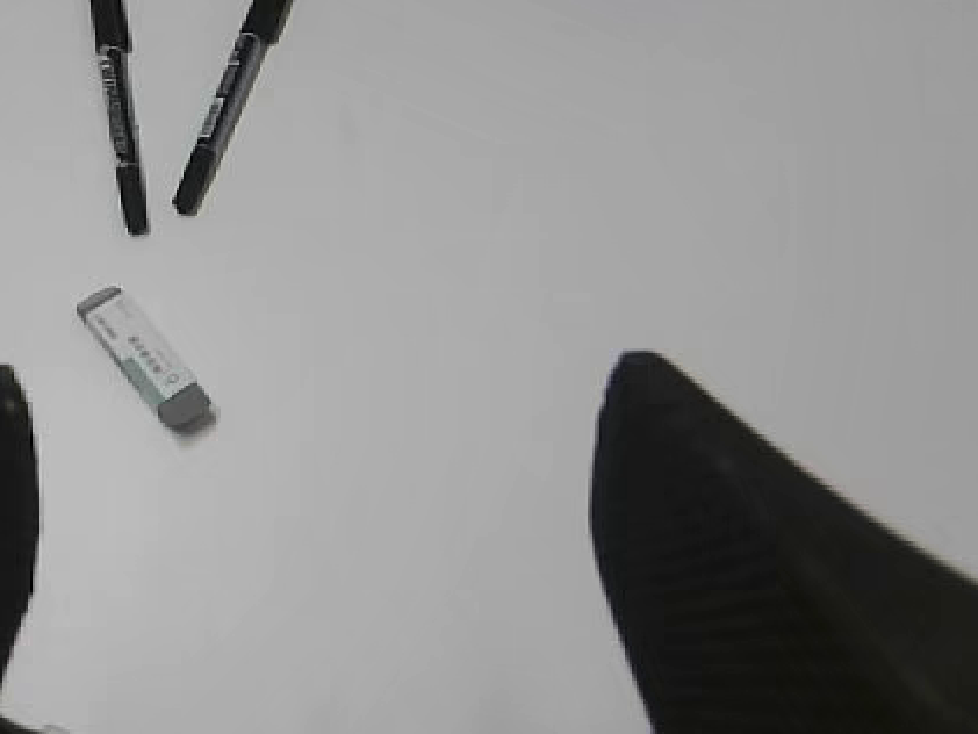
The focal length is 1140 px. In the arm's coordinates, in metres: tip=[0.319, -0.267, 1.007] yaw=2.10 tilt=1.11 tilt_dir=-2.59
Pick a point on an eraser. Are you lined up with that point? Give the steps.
Eraser: at (135, 347)
Going straight down, the gripper lands: below the picture
Gap right in the picture ≈ -0.065 m
Gap up in the picture ≈ 0.142 m
Picture right, in the arm's axes = (cos(yaw), sin(yaw)) = (cos(2.10), sin(2.10)) = (-0.505, 0.863)
Picture up, in the arm's axes = (-sin(yaw), cos(yaw)) = (-0.863, -0.505)
Move = gap right * picture right + gap up * picture up = -0.065 * (-0.505, 0.863) + 0.142 * (-0.863, -0.505) = (-0.090, -0.128) m
Target = tip + move = (0.319, -0.267) + (-0.090, -0.128) = (0.229, -0.395) m
Length of the move = sqrt((-0.090)^2 + (-0.128)^2) = 0.156 m
Lined up (within 0.02 m)? 0.156 >= 0.02, so no
